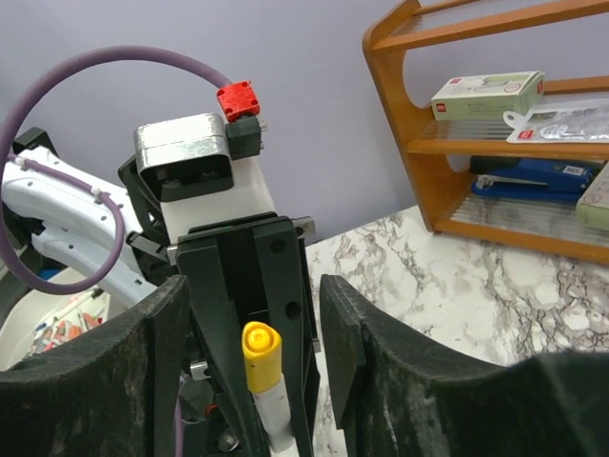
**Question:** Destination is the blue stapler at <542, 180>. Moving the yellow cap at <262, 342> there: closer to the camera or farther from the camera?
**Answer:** farther

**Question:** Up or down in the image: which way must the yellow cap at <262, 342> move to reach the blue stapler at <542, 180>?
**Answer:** up

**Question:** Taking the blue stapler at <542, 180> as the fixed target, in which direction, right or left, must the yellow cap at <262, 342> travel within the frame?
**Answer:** right

